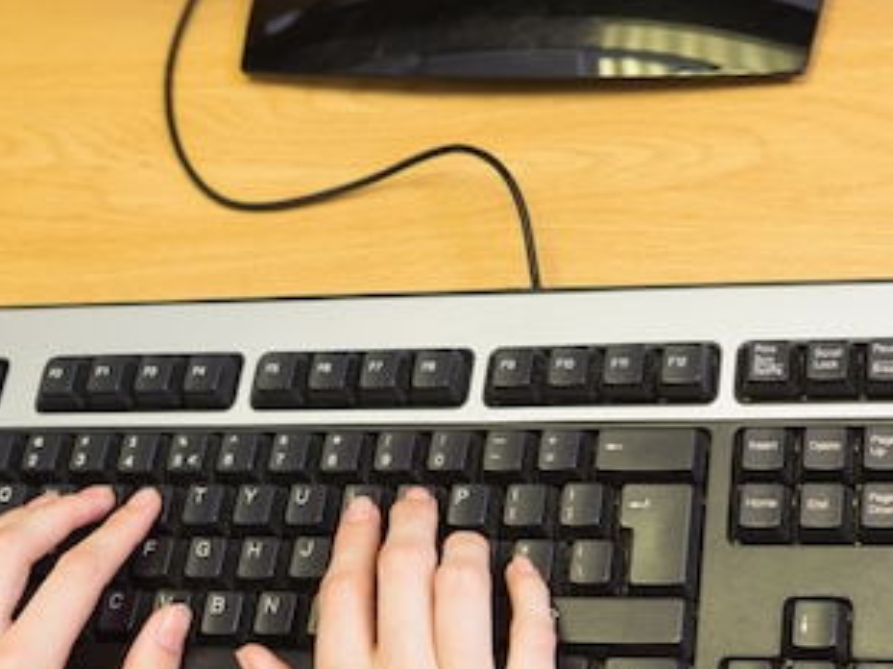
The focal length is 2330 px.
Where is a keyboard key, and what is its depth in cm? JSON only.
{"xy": [626, 624], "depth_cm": 79.0}
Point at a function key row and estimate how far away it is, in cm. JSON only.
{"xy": [456, 373], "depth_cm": 84.7}
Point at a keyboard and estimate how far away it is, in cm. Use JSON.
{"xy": [672, 506], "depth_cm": 80.4}
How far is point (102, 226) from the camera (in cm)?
97.0
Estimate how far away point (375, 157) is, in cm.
95.9
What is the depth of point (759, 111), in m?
0.927
